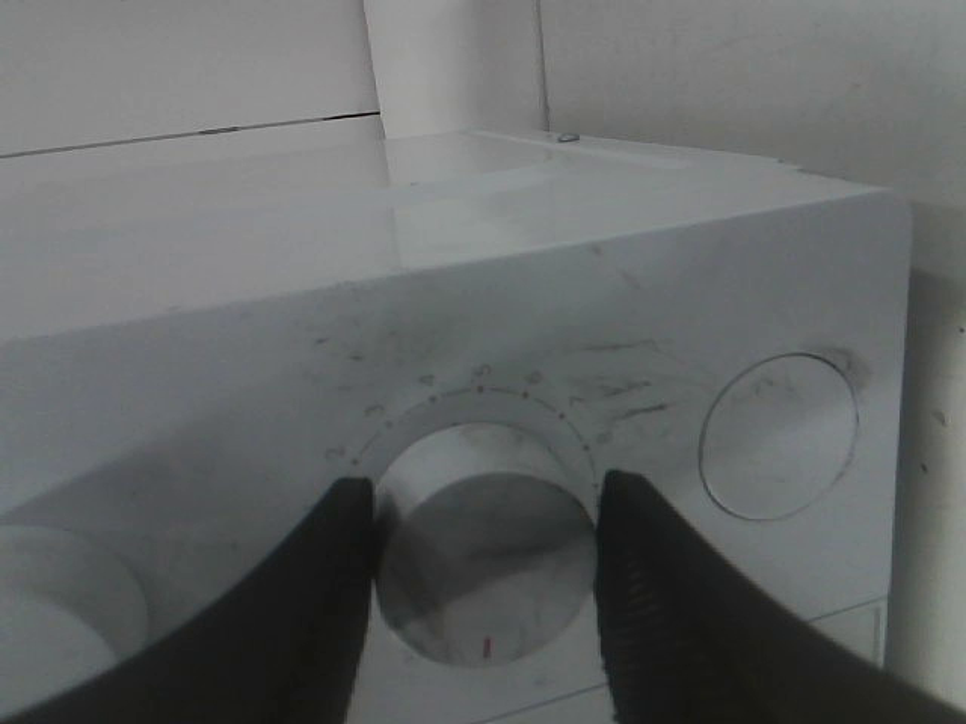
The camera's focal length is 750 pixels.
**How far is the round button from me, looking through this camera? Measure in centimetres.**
Around 14.9 centimetres.

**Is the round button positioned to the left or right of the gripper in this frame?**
Hmm, right.

